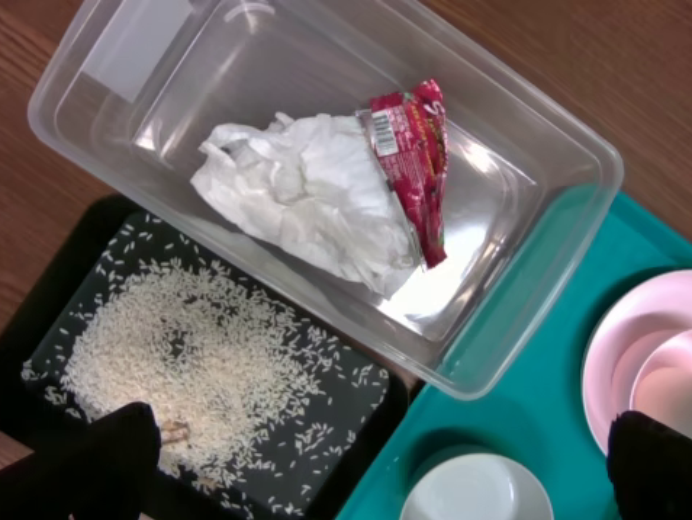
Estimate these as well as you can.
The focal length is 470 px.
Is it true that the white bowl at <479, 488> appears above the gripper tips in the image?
Nope.

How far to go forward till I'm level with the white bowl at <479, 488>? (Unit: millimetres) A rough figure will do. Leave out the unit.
201

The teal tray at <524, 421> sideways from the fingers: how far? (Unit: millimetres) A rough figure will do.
right 117

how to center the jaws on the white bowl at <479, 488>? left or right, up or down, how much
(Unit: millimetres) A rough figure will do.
right 78; down 272

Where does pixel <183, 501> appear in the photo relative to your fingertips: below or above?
Below.

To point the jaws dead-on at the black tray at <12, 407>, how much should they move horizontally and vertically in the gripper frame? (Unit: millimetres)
left 286; down 183

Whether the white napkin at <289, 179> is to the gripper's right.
Nope.

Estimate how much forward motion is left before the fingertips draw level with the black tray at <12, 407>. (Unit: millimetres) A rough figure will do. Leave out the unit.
200

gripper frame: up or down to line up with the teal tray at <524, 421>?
down

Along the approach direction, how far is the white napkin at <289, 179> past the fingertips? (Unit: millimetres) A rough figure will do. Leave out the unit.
260

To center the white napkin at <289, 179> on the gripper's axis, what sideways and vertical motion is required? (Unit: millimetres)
left 70; down 23

